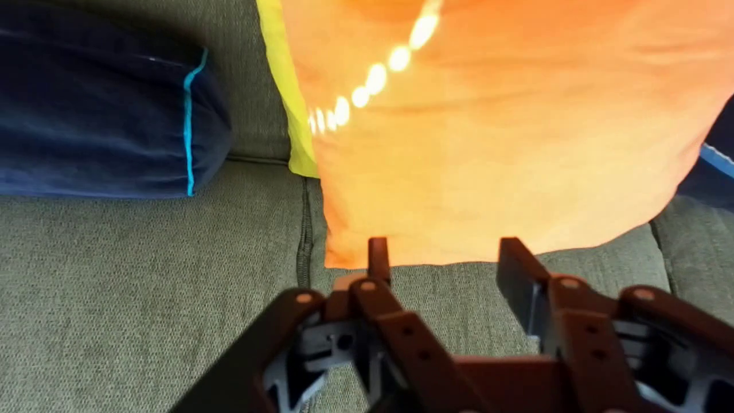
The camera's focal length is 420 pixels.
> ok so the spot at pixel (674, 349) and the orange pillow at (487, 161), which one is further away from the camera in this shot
The orange pillow at (487, 161).
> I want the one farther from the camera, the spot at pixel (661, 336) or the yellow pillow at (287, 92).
The yellow pillow at (287, 92).
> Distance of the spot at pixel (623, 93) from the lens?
29.6cm.
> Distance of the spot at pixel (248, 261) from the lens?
48.7cm.
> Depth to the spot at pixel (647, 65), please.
28.4cm.
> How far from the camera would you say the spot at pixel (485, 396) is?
8.4cm.
